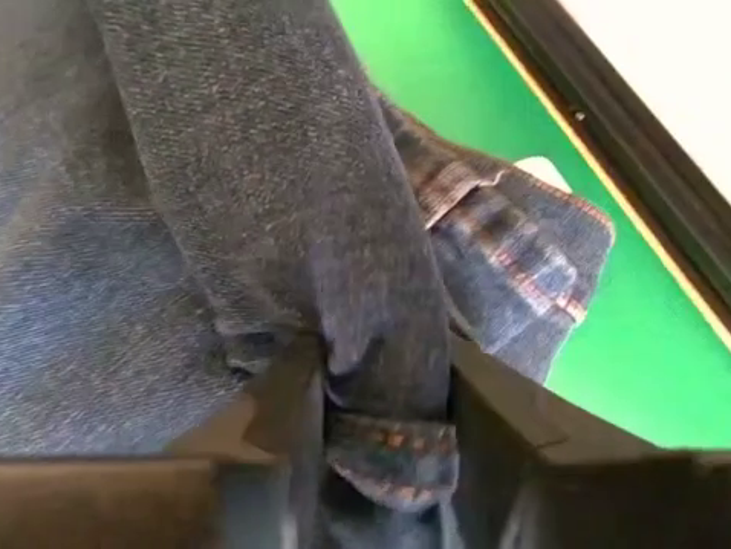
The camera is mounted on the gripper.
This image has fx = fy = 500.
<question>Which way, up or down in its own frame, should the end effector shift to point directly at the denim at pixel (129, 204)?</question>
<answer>up</answer>
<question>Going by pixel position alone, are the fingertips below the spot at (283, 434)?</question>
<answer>no</answer>
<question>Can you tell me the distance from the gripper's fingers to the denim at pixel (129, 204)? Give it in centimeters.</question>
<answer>8.3 cm</answer>
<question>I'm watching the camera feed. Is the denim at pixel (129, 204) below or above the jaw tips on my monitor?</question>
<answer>above</answer>
